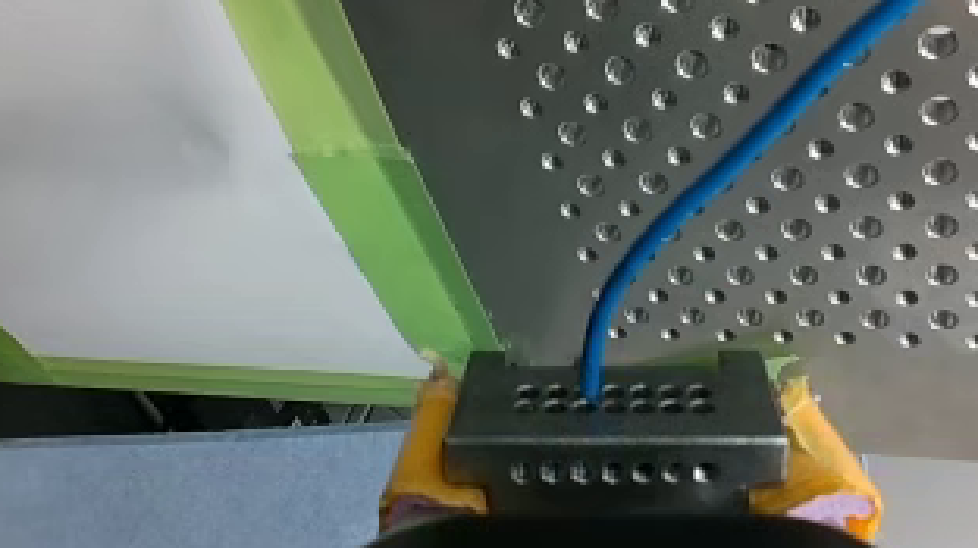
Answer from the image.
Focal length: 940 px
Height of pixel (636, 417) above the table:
14.7 cm
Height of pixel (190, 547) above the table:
4.8 cm
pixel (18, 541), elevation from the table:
6.4 cm
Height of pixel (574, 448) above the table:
15.4 cm
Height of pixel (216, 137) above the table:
0.0 cm
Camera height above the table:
20.8 cm
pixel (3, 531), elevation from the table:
6.3 cm
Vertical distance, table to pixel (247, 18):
0.0 cm
